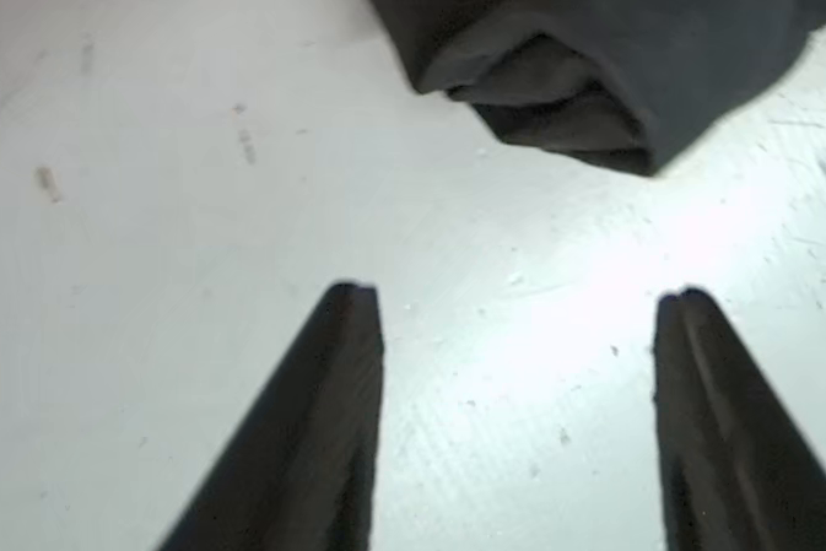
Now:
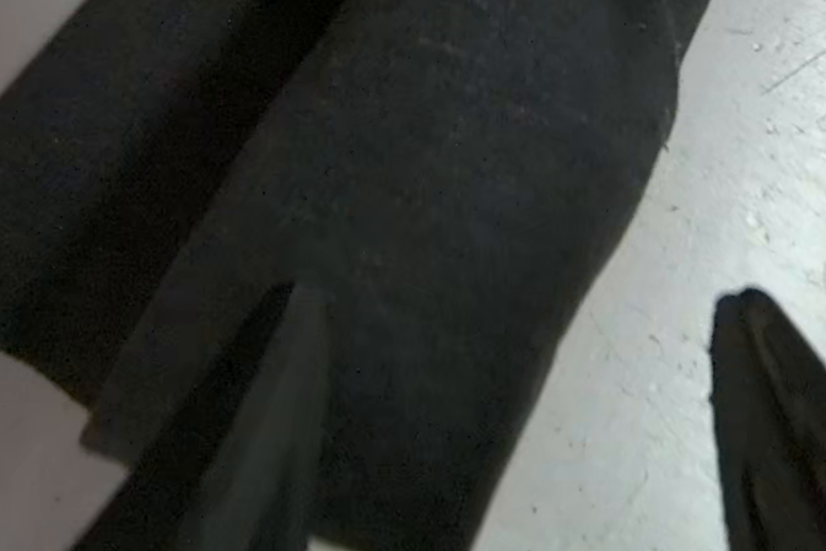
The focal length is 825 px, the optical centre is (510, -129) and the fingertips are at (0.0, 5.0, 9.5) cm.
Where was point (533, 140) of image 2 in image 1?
[705, 39]
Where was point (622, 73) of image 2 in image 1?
[757, 46]
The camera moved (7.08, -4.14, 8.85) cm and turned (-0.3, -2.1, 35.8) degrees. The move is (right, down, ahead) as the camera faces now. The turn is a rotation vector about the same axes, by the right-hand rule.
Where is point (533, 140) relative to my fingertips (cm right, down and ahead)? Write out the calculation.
Match in image 1: (705, 39)
Lens distortion: small
Corrected for the turn = (705, 39) rotated by (0.3, 2.1, -35.8) degrees = (796, -120)
Shift in x = 796 − 533 = 263 px
Pixels from centre = 796 − 510 = 286 px
Depth = (focal length × move right − pixels from centre × move ahead) / shift = (825 × 7.08 − 286 × 8.85) / 263 = (5841 − 2531.1) / 263 = 3309.9 / 263 = 12.6 cm
Right of the camera ≈ 0.3 cm
Down from the camera ≈ 3.9 cm
Offset = (right, down, depth) − fingertips = (0.3, 3.9, 12.6) − (0.0, 5.0, 9.5) = (0.3, -1.1, 3.1) cm
Is that point where the fingertips would close? no
